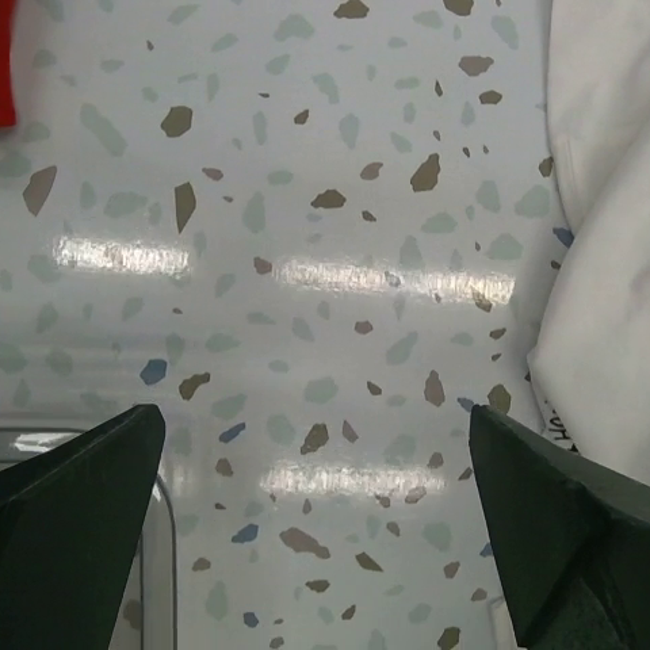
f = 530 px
Is it a move to the right to line the TCP up with the white cloth at (649, 362)? Write 1 for yes and 0 for no.
1
How far is the white cloth at (649, 362) beyond where the jaws currently end, along the gripper axis? (in cm)
Approximately 9.3 cm
